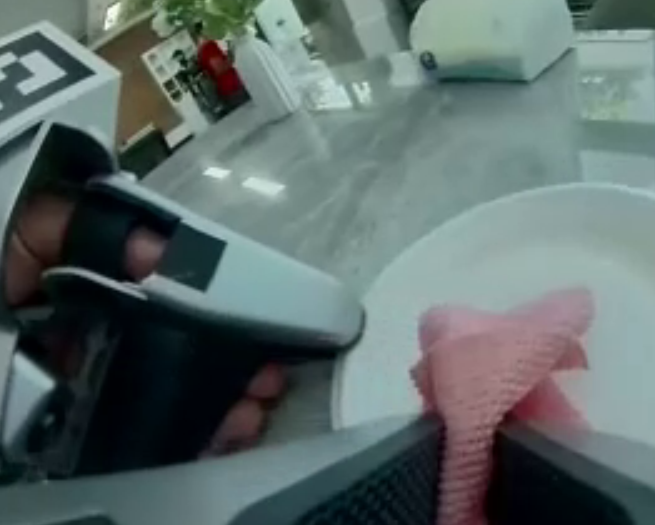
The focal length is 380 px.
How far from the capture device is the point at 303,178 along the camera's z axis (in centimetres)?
34.5

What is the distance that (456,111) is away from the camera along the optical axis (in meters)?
0.29

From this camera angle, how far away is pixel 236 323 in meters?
0.14

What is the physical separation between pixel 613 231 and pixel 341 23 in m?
3.98

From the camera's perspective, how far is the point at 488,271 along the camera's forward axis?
0.516 feet

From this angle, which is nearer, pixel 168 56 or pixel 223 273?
pixel 223 273

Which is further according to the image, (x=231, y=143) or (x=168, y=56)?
(x=168, y=56)

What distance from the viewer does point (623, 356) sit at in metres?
0.10

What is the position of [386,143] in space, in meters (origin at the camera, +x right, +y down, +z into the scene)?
(0.046, -0.100, 0.307)

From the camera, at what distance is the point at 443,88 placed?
335 mm

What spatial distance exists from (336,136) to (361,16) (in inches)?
135.16

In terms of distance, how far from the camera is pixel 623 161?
0.502 ft

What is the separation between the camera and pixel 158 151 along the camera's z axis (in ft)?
8.15

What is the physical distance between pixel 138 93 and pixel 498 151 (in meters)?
7.58

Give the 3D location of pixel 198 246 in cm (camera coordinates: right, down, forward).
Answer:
(-4.6, -0.5, 14.0)

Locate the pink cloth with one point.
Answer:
(503, 348)

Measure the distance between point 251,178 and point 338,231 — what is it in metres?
0.21

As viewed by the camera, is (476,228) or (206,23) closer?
(476,228)
